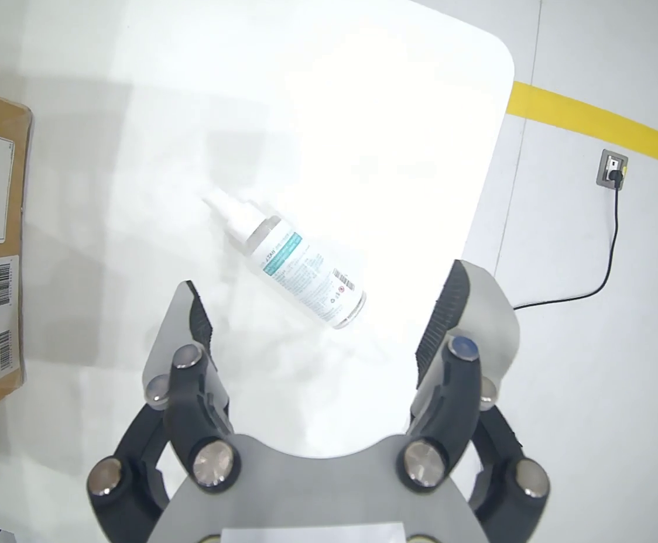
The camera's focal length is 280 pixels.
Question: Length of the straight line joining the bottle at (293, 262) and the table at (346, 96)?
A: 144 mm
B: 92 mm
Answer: A

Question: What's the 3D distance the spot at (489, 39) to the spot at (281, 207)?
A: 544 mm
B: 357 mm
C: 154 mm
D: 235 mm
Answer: D

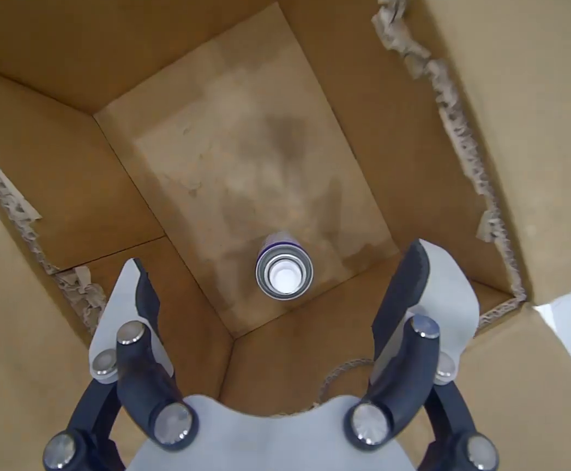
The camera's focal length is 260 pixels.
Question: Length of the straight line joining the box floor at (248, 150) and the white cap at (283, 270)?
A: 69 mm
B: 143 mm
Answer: B

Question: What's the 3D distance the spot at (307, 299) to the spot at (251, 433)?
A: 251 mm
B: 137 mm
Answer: A

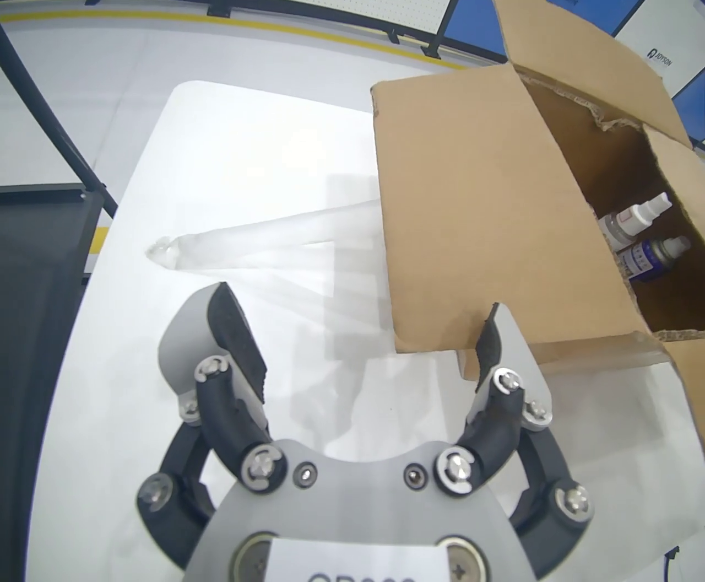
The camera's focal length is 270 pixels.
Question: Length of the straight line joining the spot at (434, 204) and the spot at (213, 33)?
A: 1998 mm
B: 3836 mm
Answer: A

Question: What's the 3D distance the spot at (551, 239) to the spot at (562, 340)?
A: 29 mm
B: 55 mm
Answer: B

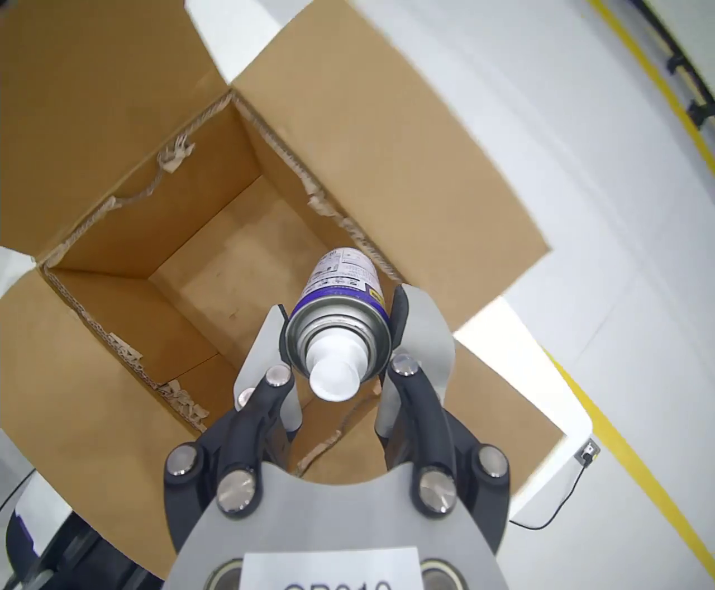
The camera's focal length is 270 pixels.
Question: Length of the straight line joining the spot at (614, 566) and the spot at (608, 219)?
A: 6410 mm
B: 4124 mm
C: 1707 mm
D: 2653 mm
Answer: C

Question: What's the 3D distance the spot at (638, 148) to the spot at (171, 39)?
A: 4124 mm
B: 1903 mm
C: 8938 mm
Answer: B

